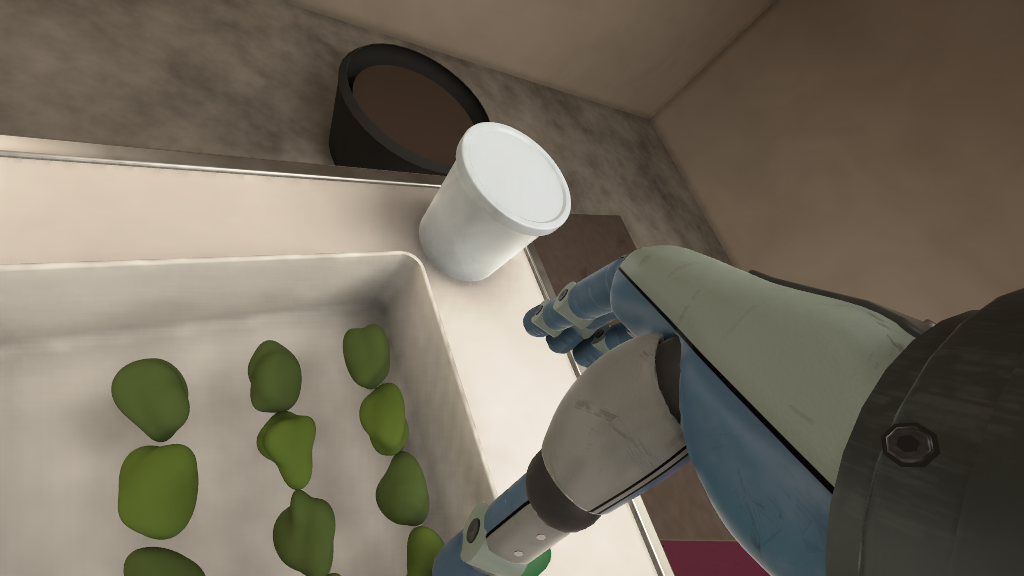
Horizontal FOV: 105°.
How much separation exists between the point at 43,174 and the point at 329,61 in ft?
4.808

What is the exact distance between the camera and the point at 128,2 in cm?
109.2

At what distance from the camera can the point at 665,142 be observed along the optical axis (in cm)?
286.4

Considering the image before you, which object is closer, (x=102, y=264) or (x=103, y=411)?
(x=102, y=264)

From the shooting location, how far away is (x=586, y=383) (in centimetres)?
8.1

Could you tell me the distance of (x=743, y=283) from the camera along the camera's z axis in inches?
2.96

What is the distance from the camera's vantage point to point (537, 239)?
1596 millimetres

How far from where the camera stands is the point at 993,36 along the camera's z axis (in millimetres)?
1711

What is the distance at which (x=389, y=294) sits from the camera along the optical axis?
26.2cm

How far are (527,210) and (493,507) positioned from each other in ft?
0.657

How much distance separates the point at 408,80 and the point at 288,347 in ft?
4.151

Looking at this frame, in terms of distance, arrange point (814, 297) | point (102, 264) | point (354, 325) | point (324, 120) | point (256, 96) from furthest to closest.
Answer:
point (324, 120) → point (256, 96) → point (354, 325) → point (102, 264) → point (814, 297)

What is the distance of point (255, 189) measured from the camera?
0.271 m

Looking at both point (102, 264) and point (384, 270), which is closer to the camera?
point (102, 264)

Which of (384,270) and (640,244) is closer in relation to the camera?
(384,270)

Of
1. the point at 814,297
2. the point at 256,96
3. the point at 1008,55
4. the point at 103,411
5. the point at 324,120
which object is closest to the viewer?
the point at 814,297

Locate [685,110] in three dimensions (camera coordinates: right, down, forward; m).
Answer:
(1.188, -1.216, 2.735)

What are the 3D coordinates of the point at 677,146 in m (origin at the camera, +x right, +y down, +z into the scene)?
(1.161, -0.993, 2.801)

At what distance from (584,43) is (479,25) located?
61.3 cm

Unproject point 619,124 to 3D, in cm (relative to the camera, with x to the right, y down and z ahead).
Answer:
(69.9, -106.2, 259.5)

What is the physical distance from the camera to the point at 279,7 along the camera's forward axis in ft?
4.573

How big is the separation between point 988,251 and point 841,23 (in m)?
1.316

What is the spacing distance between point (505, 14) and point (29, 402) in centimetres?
204.0
